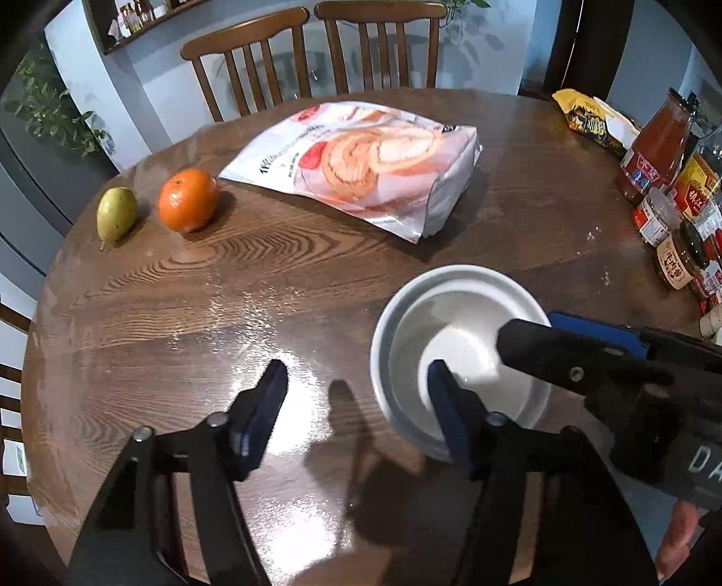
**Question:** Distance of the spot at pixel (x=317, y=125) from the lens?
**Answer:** Approx. 9.8in

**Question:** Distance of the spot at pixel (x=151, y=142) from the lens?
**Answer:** Approx. 32.4in

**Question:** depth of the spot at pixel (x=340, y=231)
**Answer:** Approx. 8.4in

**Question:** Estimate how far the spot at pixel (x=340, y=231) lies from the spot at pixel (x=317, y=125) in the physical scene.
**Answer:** Approx. 5.4in

